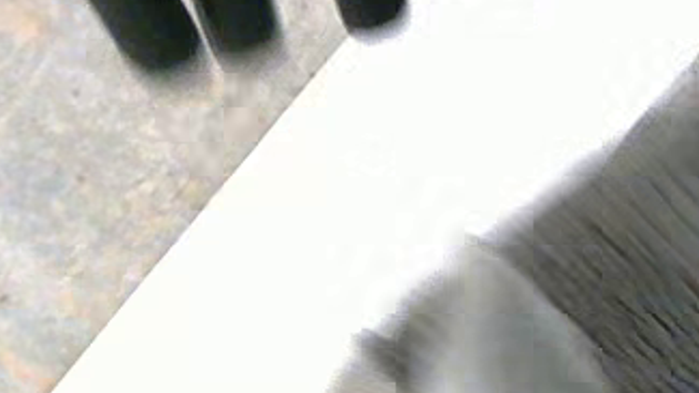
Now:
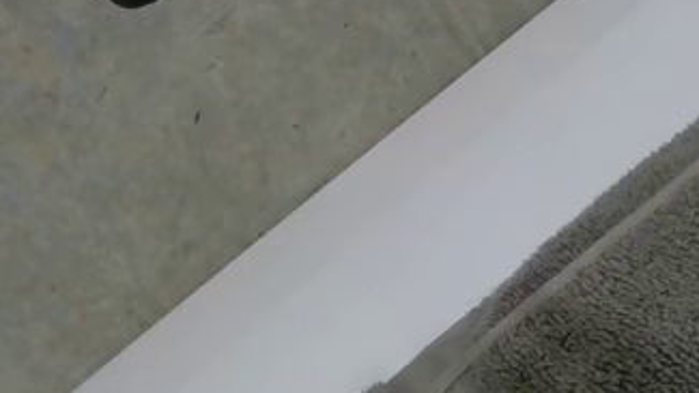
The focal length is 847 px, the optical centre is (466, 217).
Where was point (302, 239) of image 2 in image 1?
[369, 62]
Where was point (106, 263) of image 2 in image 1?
[137, 137]
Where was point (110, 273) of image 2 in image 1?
[145, 149]
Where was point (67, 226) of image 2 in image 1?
[80, 100]
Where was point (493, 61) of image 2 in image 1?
out of view
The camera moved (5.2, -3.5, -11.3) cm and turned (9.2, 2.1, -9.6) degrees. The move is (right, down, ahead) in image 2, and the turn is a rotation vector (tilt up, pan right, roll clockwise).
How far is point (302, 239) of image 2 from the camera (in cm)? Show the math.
Same point in image 1: (369, 62)
Lens distortion: small
Without the rotation = (369, 62) rotated by (-9.2, -2.1, 9.6) degrees = (355, 182)
Shift in y = 182 − 239 = -57 px
Pixels from centre = 182 − 217 = -35 px
Depth = (focal length × move down − pixels from centre × move ahead) ÷ shift = (847 × (-3.5) − (-35) × (-11.3)) ÷ (-57) = (-2964.5 − 395.5) ÷ (-57) = -3360 ÷ (-57) = 58.9 cm
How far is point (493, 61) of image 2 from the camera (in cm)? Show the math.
Same point in image 1: out of view, so can't triangulate
Depth ≈ 66.0 cm
